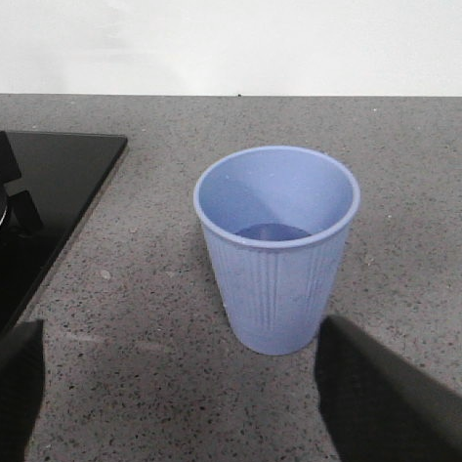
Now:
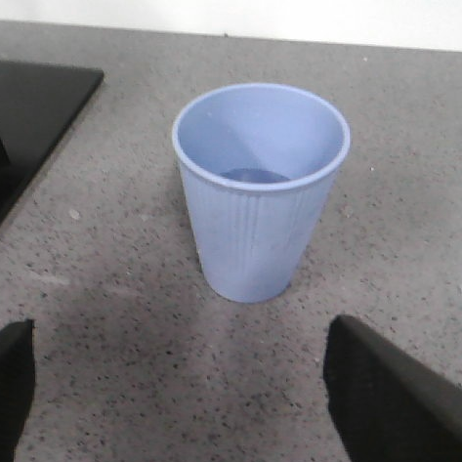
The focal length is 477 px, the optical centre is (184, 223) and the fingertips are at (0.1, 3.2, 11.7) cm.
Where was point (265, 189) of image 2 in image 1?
[282, 246]
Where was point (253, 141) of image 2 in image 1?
[270, 198]
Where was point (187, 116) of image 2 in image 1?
[205, 180]
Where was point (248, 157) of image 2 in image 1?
[267, 213]
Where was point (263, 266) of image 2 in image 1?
[287, 318]
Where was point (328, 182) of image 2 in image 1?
[342, 236]
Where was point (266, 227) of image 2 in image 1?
[286, 281]
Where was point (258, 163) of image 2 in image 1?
[276, 218]
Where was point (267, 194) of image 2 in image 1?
[284, 251]
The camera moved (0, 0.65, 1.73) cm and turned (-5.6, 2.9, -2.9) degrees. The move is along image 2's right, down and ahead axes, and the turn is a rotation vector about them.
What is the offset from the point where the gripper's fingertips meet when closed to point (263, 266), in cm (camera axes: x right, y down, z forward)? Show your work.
Same point in image 1: (287, 318)
Lens distortion: small
Without the rotation = (287, 318) rotated by (5.6, -2.9, 2.9) degrees = (257, 274)
Parallax in y = 274 - 266 = 8 px, too small to triangulate
Depth by eye ~ 25.0 cm
Right of the camera = (x - centre x) * depth / focal length = (263 - 184) * 25.0 / 477 = 4.1 cm
Down from the camera = (y - centre y) * depth / focal length = (266 - 223) * 25.0 / 477 = 2.3 cm
Offset = (right, down, depth) - fingertips = (4.1, 2.3, 25.0) - (0.1, 3.2, 11.7) = (4.0, -0.9, 13.3) cm
Between the fingers? no
